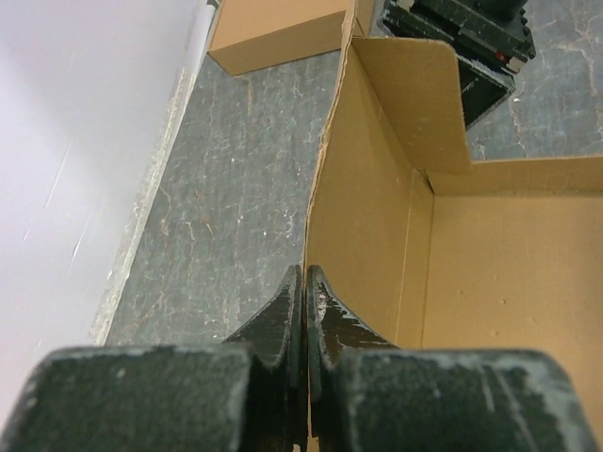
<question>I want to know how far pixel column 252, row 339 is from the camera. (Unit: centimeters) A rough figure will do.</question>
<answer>roughly 8cm</answer>
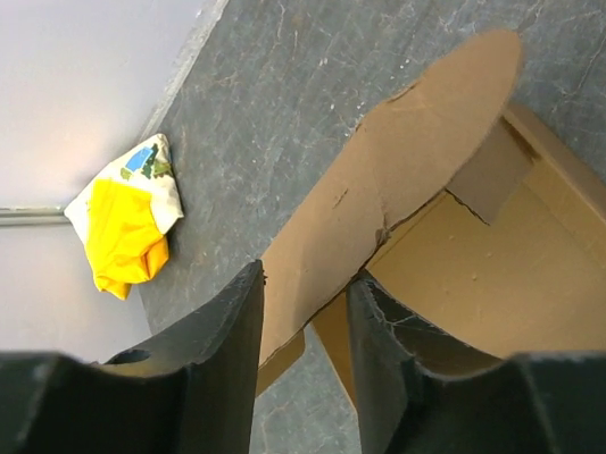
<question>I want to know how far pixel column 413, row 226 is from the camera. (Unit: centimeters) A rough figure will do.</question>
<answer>roughly 41cm</answer>
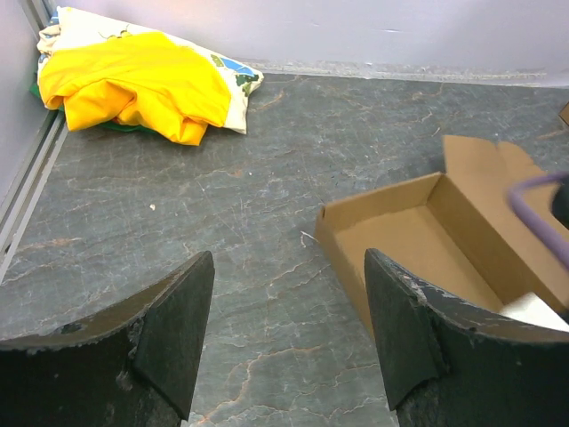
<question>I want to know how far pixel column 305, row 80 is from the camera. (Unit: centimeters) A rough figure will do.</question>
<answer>roughly 67cm</answer>
